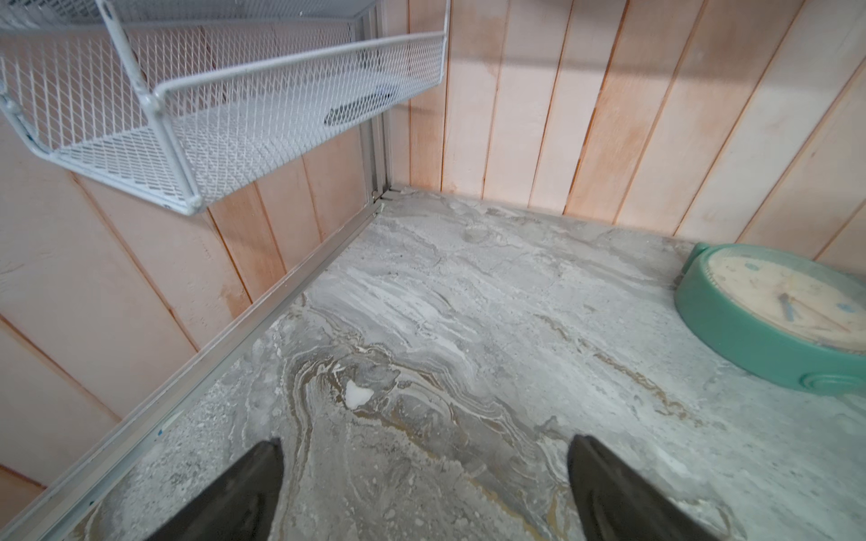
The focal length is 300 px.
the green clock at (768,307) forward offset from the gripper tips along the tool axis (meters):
0.13
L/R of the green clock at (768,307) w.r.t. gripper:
right
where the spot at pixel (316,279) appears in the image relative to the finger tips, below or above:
above
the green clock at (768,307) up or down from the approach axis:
down
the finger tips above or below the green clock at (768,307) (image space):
below
